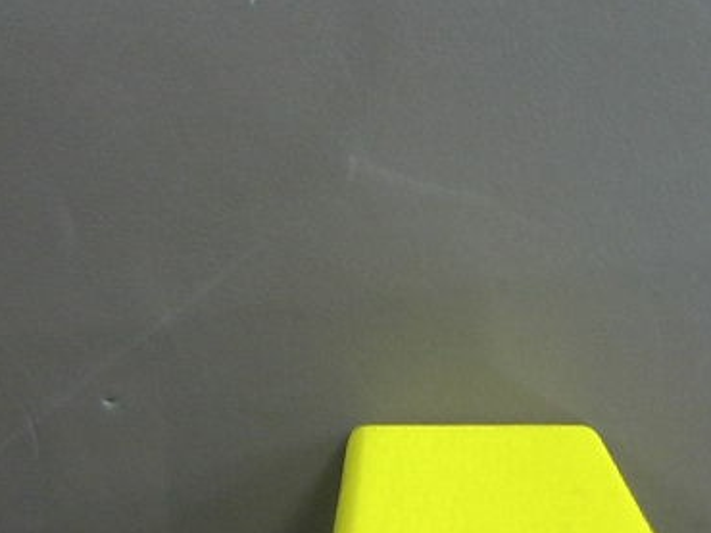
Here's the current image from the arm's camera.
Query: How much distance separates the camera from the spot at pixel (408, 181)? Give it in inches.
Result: Roughly 6.8 inches.
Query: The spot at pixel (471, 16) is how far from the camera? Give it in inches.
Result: That's 6.5 inches.
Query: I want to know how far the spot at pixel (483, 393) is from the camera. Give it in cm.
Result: Roughly 18.0 centimeters from the viewpoint.
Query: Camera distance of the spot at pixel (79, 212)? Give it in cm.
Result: The spot at pixel (79, 212) sits about 17.6 centimeters away.
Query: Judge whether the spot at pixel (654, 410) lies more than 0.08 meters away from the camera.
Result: Yes
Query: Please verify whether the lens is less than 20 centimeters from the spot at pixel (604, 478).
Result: Yes
